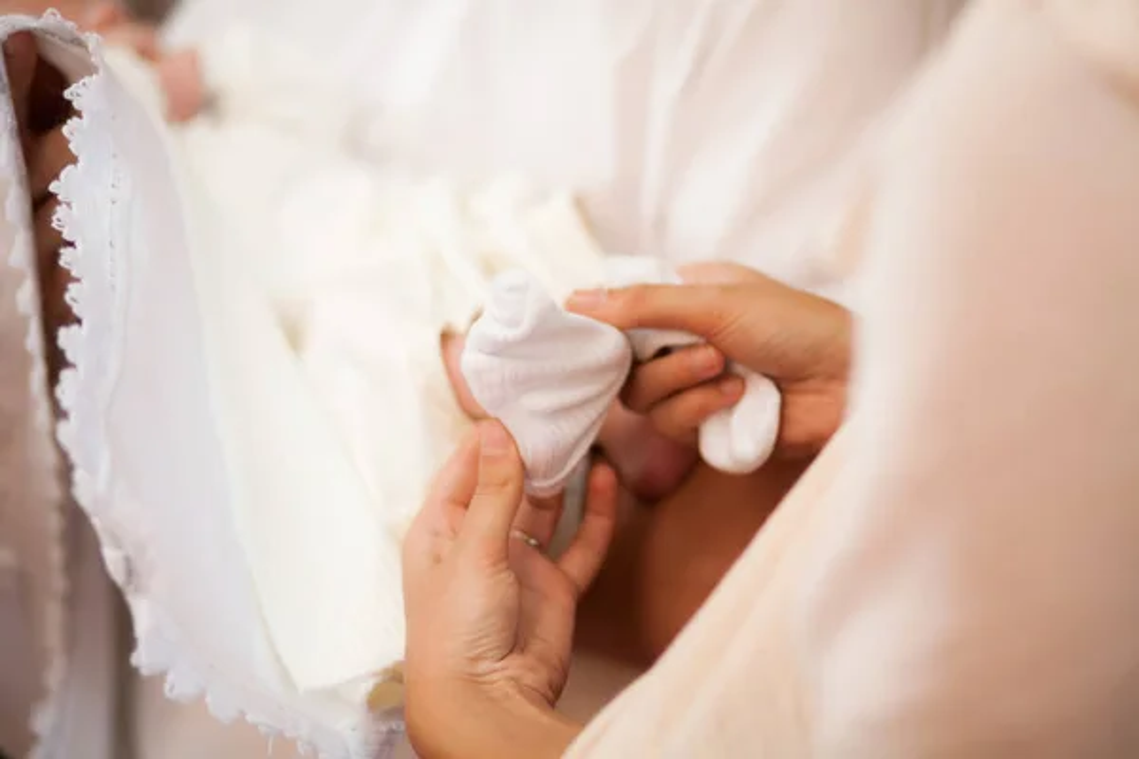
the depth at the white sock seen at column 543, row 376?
19.9 inches
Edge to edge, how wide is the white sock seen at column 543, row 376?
2.6 inches
